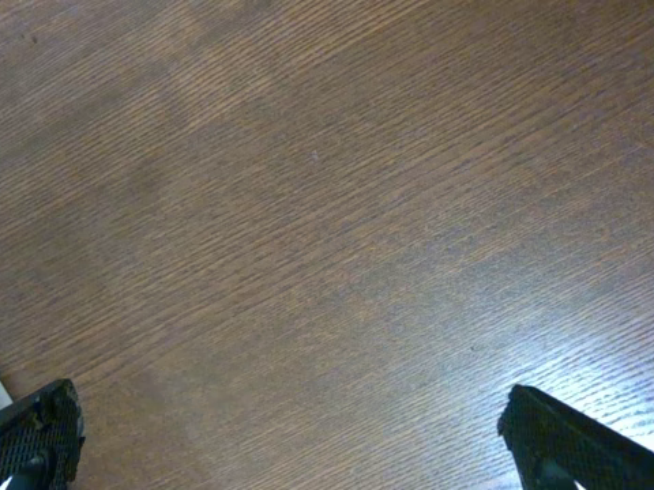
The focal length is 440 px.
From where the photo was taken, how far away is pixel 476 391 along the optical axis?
25.2cm

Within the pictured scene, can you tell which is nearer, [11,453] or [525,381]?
[11,453]

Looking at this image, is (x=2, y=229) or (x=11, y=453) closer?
(x=11, y=453)

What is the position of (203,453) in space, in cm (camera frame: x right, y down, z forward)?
(-7.0, 11.8, 24.4)

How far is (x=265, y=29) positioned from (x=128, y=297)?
16.9 cm

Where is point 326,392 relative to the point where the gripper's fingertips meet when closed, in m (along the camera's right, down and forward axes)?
(0.007, 0.048, 0.153)

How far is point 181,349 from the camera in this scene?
243 millimetres

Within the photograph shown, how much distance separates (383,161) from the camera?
0.814 feet

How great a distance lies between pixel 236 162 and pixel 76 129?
93 millimetres

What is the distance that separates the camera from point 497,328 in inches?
9.94

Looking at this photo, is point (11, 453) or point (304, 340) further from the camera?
point (304, 340)

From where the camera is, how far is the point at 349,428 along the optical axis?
24.9 cm

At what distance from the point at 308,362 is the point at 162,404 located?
3.39 inches

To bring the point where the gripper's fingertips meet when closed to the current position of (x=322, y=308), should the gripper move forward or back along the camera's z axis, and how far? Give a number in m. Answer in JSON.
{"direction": "forward", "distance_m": 0.153}

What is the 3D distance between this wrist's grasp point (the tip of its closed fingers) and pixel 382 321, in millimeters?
159

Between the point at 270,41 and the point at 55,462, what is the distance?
0.745 ft

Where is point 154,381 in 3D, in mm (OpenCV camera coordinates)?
(-98, 77, 243)

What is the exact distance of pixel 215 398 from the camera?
0.802ft

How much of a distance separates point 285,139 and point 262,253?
6.5cm

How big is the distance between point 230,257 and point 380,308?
3.46 inches

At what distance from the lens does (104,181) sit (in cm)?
24.0

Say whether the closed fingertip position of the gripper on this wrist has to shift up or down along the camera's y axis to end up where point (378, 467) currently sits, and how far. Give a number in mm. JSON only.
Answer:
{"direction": "down", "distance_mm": 90}

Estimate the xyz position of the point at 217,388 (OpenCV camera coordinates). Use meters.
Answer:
(-0.062, 0.081, 0.245)

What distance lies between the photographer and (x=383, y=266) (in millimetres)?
249

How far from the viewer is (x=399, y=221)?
24.9 cm
